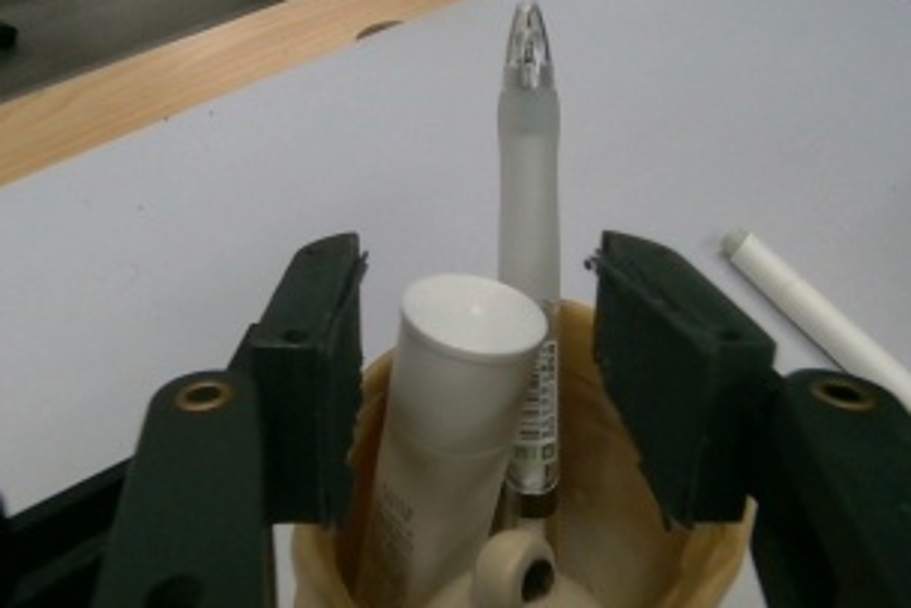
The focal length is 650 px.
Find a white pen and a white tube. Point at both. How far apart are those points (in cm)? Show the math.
White pen: pixel (528, 100), depth: about 11.8 cm
White tube: pixel (474, 327), depth: about 10.9 cm
Offset across the image: about 4.1 cm
Depth offset = 11.8 - 10.9 = 0.9 cm
Total distance = sqrt(offset across the image^2 + depth offset^2) = sqrt(4.1^2 + 0.9^2) = 4.2 cm
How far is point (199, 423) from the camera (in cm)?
6.4
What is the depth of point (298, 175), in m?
0.274
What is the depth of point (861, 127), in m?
0.298
